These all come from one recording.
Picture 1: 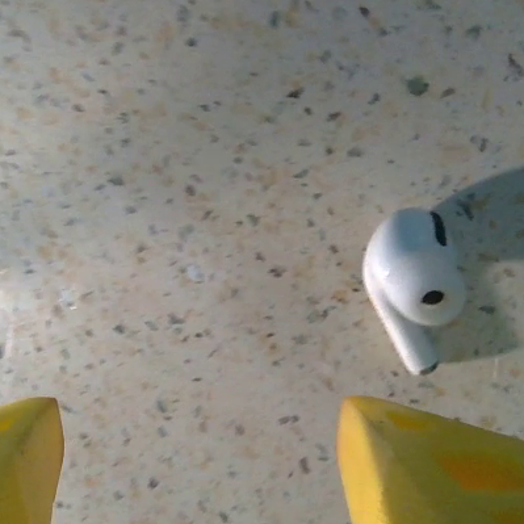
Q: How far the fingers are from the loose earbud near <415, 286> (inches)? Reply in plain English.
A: Roughly 1.8 inches.
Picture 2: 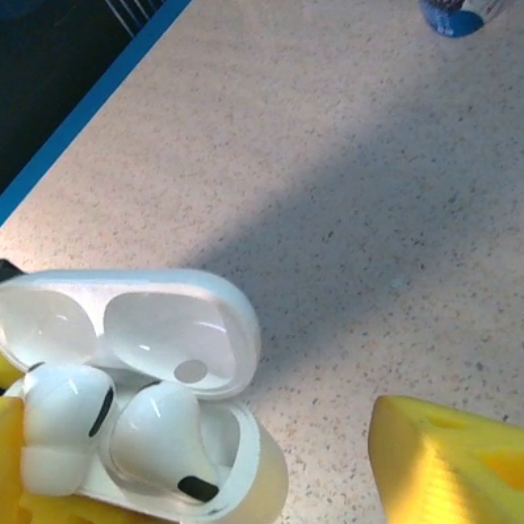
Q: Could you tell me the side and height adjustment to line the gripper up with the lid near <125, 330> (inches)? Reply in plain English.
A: It needs 0.6 inches left and 0.4 inches up.
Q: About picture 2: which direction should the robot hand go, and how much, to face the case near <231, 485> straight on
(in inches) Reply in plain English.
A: 0.2 inches right and 0.4 inches down, then it's aligned.
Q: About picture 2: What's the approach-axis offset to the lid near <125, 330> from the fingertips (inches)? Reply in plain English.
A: I'd say 0.5 inches.
